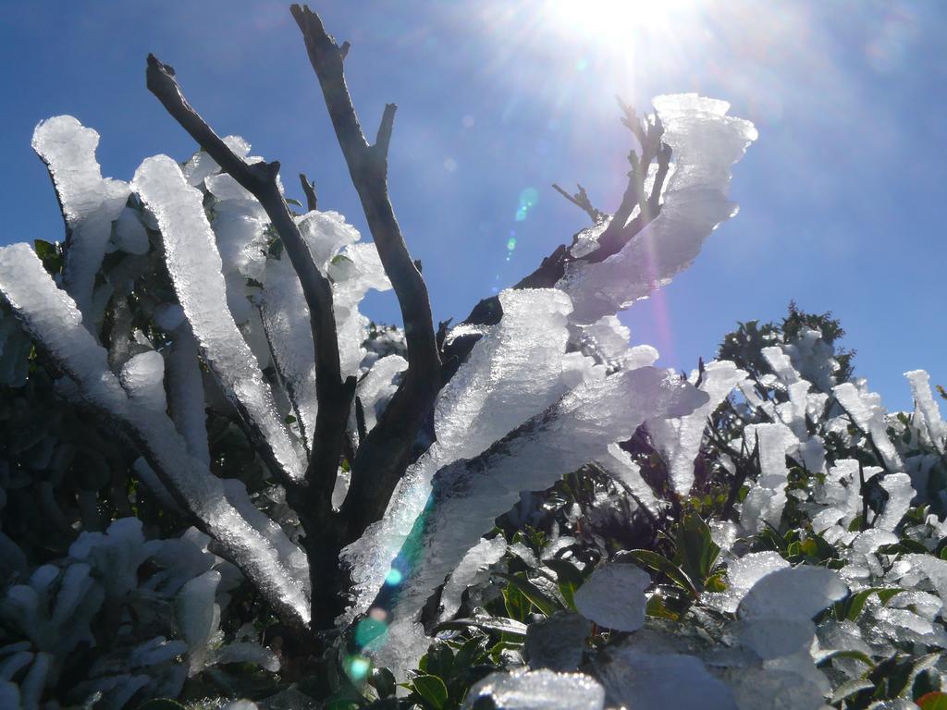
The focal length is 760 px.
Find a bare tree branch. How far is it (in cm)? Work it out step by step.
Position in the image: (309, 278)
Opposite edges: (153, 55), (327, 513)
Size in the image = sqrt((327 - 153)^2 + (513 - 55)^2) = 490 px
Actual size ≈ 31.3 cm
Depth = focal length * actual size / size in the image = 760 * 31.3 / 490 = 48.5 cm
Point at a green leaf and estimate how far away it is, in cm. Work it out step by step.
Position in the image: (485, 626)
Opposite edges: (437, 624), (525, 627)
Size in the image = sqrt((525 - 437)^2 + (627 - 624)^2) = 88 px
Actual size ≈ 4.5 cm
Depth = focal length * actual size / size in the image = 760 * 4.5 / 88 = 38.9 cm
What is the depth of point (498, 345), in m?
0.459
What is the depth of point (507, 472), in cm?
42.1
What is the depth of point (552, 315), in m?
0.459
